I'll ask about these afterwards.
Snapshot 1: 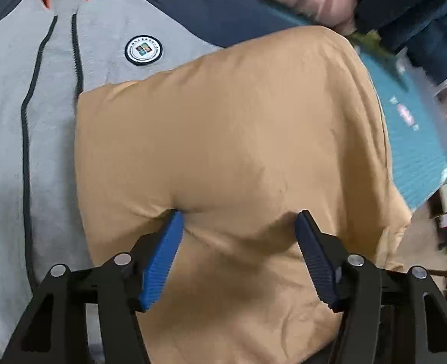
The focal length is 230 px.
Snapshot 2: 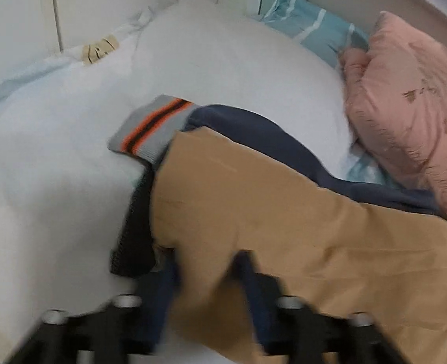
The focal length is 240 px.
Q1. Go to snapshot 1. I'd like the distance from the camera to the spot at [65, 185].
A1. The spot at [65, 185] sits about 18.3 cm away.

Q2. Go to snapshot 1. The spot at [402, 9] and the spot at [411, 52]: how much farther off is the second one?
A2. Looks like 18.6 cm.

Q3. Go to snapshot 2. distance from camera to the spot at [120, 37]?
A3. 24.0 cm or so.

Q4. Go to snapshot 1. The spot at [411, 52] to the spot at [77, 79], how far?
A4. It's about 86.9 cm.

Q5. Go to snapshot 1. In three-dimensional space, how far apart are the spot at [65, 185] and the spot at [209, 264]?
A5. 15.5 cm or so.

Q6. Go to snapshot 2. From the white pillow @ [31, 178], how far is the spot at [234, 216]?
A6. Around 14.7 cm.

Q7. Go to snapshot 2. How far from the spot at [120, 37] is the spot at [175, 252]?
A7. About 27.0 cm apart.

